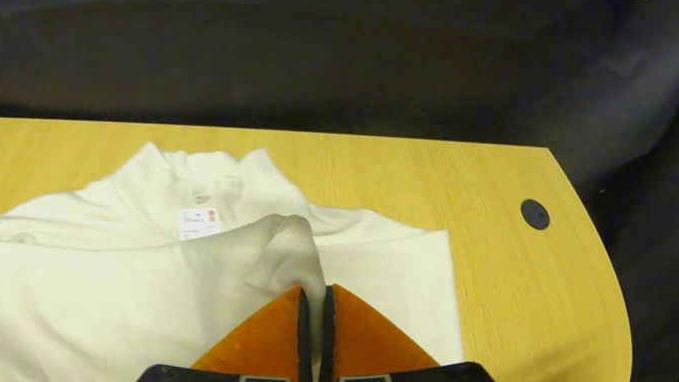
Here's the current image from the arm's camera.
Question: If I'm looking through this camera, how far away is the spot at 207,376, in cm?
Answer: 7.2

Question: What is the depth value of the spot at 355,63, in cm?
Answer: 31.7

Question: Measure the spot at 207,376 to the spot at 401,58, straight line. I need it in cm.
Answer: 33.9

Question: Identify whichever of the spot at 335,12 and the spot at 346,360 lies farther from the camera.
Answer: spot at 335,12

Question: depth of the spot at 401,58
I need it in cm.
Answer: 31.0

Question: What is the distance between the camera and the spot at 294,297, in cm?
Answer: 13.9

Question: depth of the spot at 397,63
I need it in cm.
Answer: 31.5

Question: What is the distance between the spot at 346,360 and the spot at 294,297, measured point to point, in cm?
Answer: 5.1

